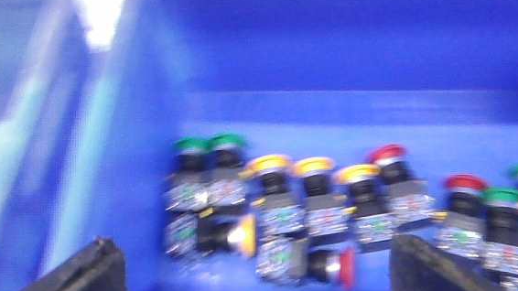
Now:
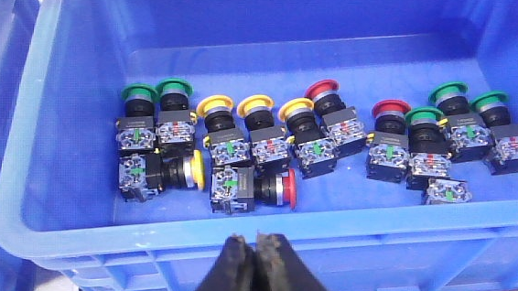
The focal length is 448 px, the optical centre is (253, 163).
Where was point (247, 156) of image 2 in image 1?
[302, 225]
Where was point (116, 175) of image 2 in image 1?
[165, 234]
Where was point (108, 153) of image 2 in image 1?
[158, 211]
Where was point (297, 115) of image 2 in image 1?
[361, 183]
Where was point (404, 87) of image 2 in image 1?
[482, 154]
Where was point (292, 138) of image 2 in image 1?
[353, 209]
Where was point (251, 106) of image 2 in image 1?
[309, 168]
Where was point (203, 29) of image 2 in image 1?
[264, 76]
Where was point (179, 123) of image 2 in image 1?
[233, 182]
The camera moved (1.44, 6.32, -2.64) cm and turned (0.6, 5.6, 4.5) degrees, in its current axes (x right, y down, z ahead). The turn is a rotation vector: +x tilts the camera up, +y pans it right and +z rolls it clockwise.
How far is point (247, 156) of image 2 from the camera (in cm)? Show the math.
Same point in image 1: (302, 225)
Lens distortion: small
Without the rotation = (302, 225) rotated by (-0.6, -5.6, -4.5) degrees = (263, 227)
Disparity in y = 227 - 156 = 71 px
Pixels from centre = 227 - 163 = 64 px
Depth = (focal length × move down - pixels from centre × move ahead) / disparity = (448 × 6.32 - 64 × (-2.64)) / 71 = (2831.36 - (-168.96)) / 71 = 3000.32 / 71 = 42.3 cm
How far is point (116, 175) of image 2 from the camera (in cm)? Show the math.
Same point in image 1: (165, 234)
Lens distortion: small
Without the rotation = (165, 234) rotated by (-0.6, -5.6, -4.5) degrees = (125, 249)
Disparity in y = 249 - 175 = 74 px
Pixels from centre = 249 - 163 = 86 px
Depth = (focal length × move down - pixels from centre × move ahead) / disparity = (448 × 6.32 - 86 × (-2.64)) / 74 = (2831.36 - (-227.04)) / 74 = 3058.4 / 74 = 41.3 cm
